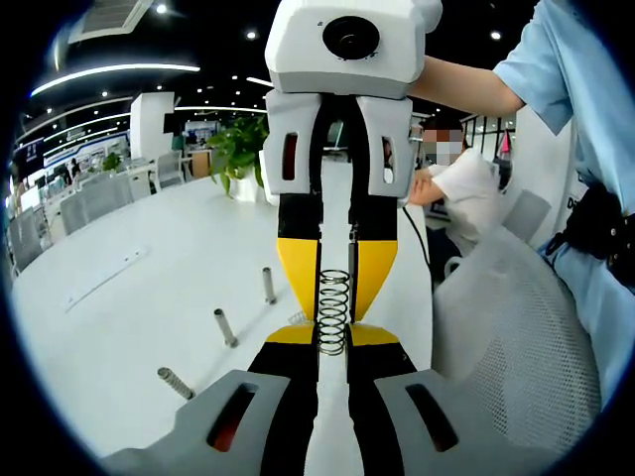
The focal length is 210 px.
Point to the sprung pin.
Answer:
[174,383]

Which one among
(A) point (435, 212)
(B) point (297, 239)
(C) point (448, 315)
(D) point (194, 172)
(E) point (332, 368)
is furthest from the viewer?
(D) point (194, 172)

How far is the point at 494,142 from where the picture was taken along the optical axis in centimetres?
335.3

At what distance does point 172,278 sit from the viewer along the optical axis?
305 mm

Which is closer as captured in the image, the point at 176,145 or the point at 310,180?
the point at 310,180

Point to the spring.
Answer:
(332,311)

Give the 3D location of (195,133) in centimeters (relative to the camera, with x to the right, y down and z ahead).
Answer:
(-367.0, -278.1, 461.8)

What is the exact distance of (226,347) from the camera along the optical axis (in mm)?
207

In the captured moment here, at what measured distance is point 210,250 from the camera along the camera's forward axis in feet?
1.313

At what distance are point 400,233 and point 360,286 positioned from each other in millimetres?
455

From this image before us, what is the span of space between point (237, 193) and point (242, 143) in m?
0.190

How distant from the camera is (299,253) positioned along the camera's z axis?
0.103 meters

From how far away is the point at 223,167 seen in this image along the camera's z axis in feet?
2.090

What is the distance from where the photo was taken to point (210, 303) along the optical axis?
0.884 ft

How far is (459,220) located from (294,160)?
3.004 ft

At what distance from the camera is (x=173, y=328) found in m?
0.212

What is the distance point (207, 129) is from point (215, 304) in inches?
251.97

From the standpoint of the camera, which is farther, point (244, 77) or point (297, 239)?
point (244, 77)

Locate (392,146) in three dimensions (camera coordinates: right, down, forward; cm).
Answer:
(3.5, -4.5, 10.1)
